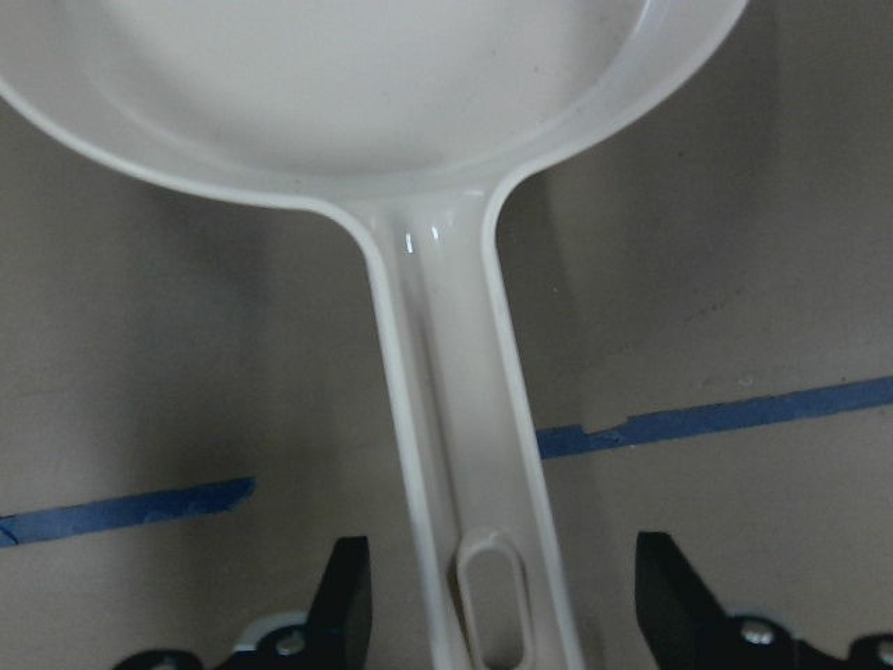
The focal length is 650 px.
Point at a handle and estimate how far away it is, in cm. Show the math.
Pixel: (469, 457)
Edges: (399, 447), (532, 425)
Apparent size = sqrt((532 - 399)**2 + (447 - 425)**2) = 135 px
Physical size ~ 3.0 cm
Distance from the camera = focal length * physical size / apparent size = 650 * 3.0 / 135 = 14.4 cm
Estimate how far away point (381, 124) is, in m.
0.203
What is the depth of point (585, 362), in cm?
21.8
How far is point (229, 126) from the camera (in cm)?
19.9
